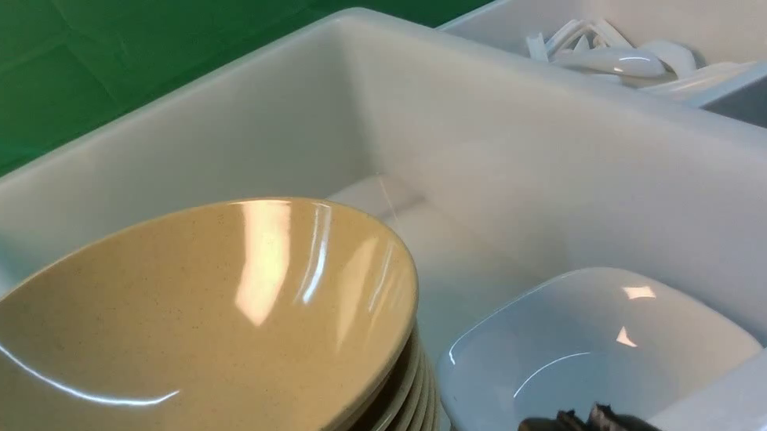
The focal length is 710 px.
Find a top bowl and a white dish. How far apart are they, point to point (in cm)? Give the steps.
Top bowl: pixel (170, 367), depth ≈ 38.2 cm
White dish: pixel (606, 339), depth ≈ 35.1 cm
Gap in the image plane ≈ 22.2 cm
Depth gap = 38.2 - 35.1 = 3.1 cm
Distance = sqrt(gap in the image plane^2 + depth gap^2) = sqrt(22.2^2 + 3.1^2) = 22.4 cm
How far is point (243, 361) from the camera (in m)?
0.379
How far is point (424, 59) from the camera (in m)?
0.506
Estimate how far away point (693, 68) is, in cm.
56.8
